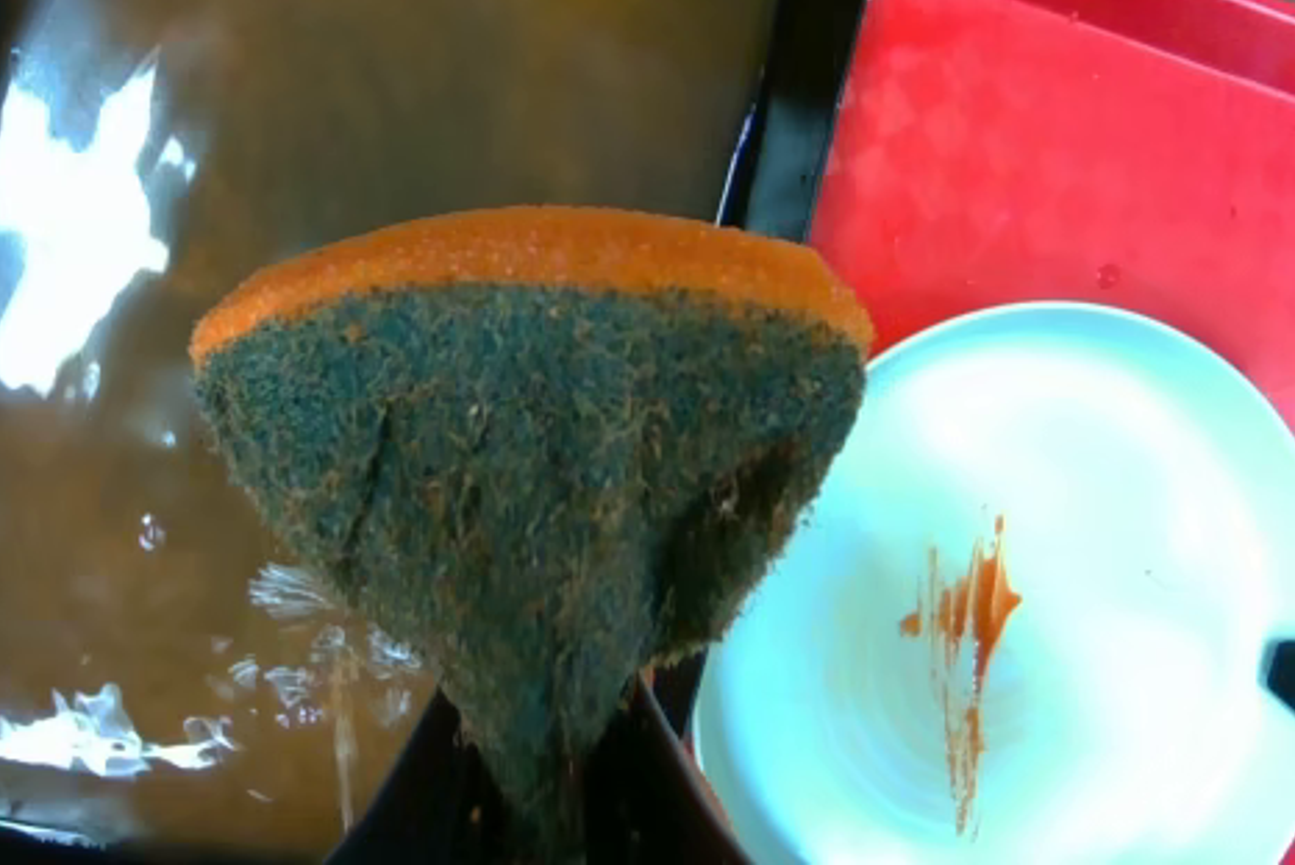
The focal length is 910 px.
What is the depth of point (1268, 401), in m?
0.259
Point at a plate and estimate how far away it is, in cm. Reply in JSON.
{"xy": [1060, 424], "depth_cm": 24.1}
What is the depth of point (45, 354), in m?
0.197
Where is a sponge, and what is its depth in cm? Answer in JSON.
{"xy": [529, 393], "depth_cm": 6.8}
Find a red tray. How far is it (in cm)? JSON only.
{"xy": [1135, 140], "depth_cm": 24.7}
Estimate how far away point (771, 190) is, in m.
0.212
